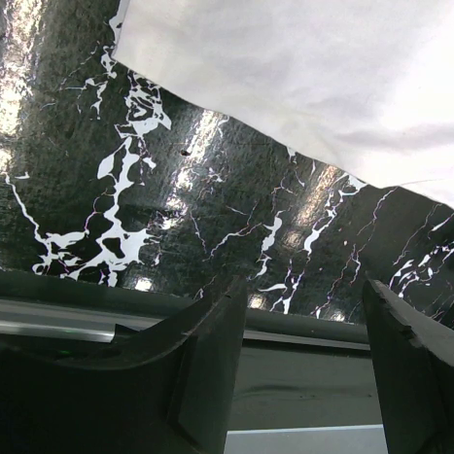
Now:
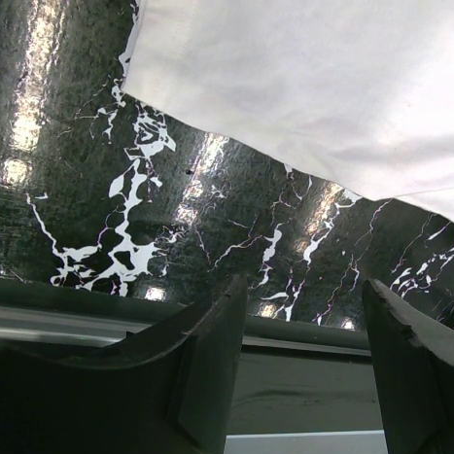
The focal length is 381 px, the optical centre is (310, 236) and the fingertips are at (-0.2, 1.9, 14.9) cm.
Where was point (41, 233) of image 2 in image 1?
[22, 217]
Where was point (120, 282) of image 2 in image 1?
[108, 271]
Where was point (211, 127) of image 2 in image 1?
[211, 104]
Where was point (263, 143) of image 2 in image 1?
[266, 123]
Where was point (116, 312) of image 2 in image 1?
[103, 303]
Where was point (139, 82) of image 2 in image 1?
[132, 50]
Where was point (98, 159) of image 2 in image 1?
[86, 136]
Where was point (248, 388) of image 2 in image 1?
[242, 383]
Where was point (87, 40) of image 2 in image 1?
[73, 0]
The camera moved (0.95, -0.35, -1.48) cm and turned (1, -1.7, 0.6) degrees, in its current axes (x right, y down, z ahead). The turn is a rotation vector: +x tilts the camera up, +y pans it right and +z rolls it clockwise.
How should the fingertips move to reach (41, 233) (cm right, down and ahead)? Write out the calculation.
In image 1: (22, 217)
Lens distortion: small
Without the rotation = (22, 217) rotated by (-1, 1.7, -0.6) degrees = (39, 227)
Disparity in y = 227 − 233 = -6 px, too small to triangulate
Depth ≈ 22.8 cm
Right of the camera ≈ -16.4 cm
Down from the camera ≈ -0.2 cm
Offset = (right, down, depth) − fingertips = (-16.4, -0.2, 22.8) − (-0.2, 1.9, 14.9) = (-16.2, -2.1, 7.9) cm
Between the fingers? no
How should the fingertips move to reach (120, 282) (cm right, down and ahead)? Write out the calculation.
In image 1: (108, 271)
Lens distortion: small
Without the rotation = (108, 271) rotated by (-1, 1.7, -0.6) degrees = (122, 279)
Disparity in y = 279 − 282 = -3 px, too small to triangulate
Depth ≈ 26.4 cm
Right of the camera ≈ -13.4 cm
Down from the camera ≈ 3.2 cm
Offset = (right, down, depth) − fingertips = (-13.4, 3.2, 26.4) − (-0.2, 1.9, 14.9) = (-13.2, 1.3, 11.5) cm
Between the fingers? no
